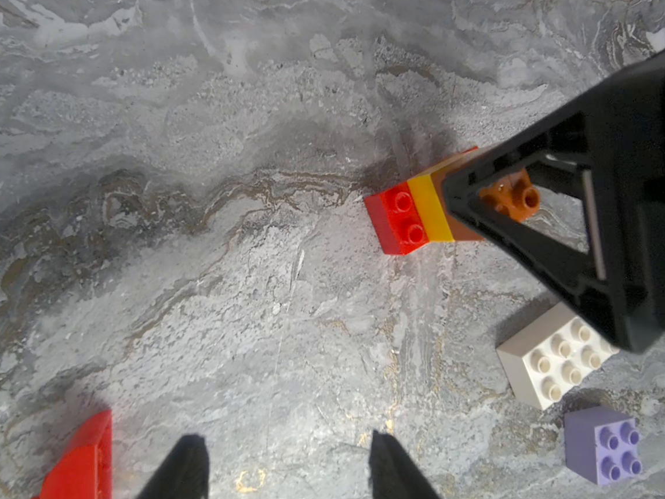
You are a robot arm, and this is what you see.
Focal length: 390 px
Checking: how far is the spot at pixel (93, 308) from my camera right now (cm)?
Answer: around 16.2 cm
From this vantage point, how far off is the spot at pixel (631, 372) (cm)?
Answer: around 28.1 cm
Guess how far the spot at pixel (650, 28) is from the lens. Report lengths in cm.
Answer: around 28.9 cm
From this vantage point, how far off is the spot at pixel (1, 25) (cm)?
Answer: around 14.7 cm
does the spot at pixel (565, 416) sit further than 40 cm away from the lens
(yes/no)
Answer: no
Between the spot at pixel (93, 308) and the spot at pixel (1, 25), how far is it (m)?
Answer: around 0.119 m
